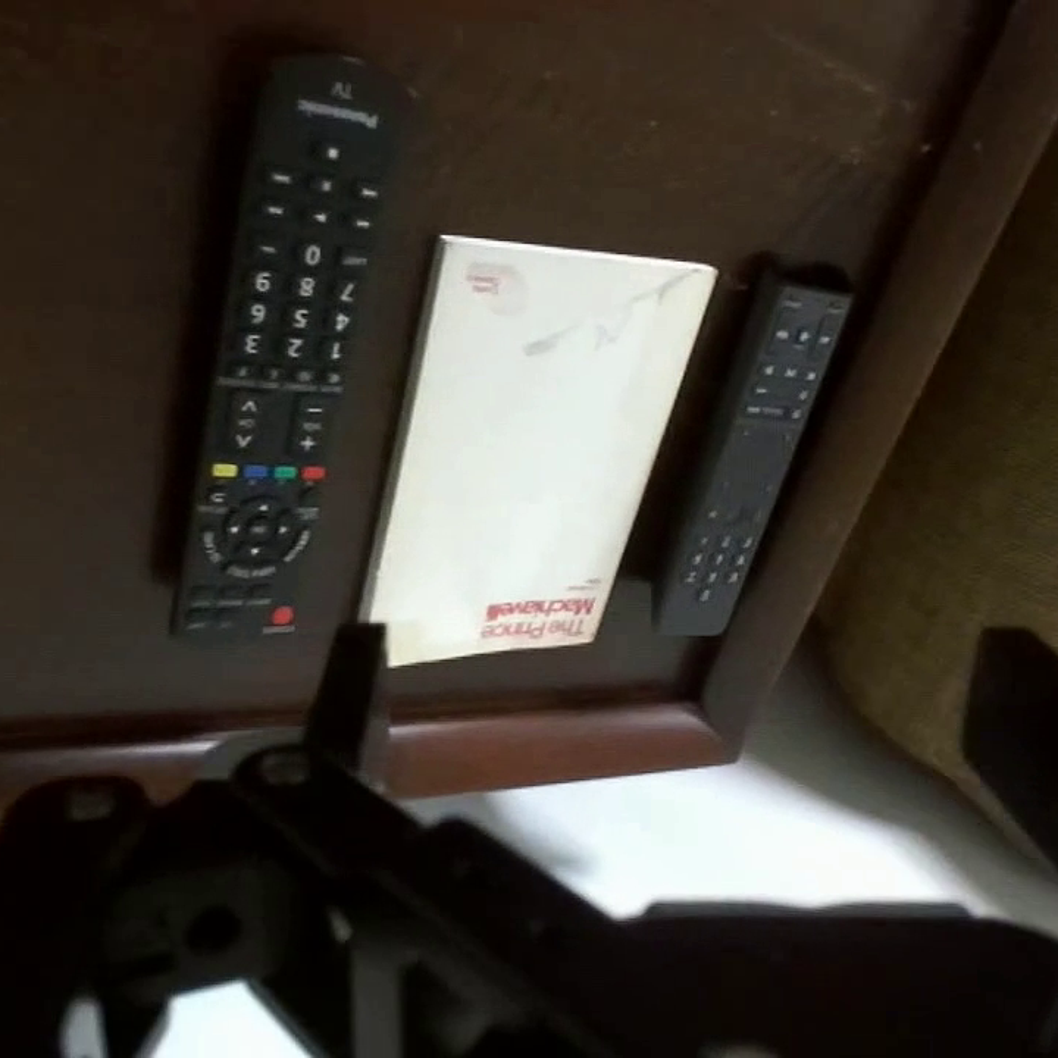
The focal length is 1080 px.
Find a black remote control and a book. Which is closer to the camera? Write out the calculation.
Black remote control: at (288, 353), depth ≈ 35.6 cm
Book: at (542, 447), depth ≈ 44.4 cm
Compare the depths: 35.6 < 44.4
Answer: black remote control
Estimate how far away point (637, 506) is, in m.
0.485
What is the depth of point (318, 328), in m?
0.358
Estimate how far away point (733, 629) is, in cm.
54.8
